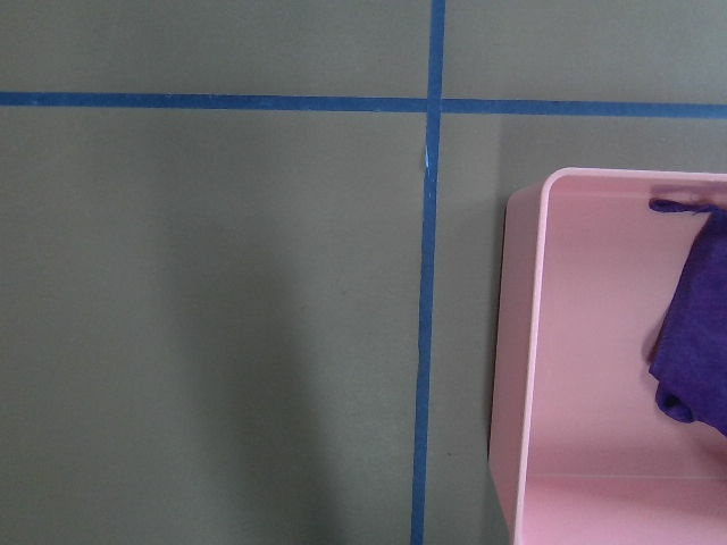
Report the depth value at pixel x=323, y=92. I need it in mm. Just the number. 380
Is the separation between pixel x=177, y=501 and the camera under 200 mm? nope
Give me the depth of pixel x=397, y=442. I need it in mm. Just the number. 414
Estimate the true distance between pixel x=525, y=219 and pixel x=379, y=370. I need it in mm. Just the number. 161
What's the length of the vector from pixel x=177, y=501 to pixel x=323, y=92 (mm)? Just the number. 337
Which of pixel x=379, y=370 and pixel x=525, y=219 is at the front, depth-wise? pixel x=525, y=219
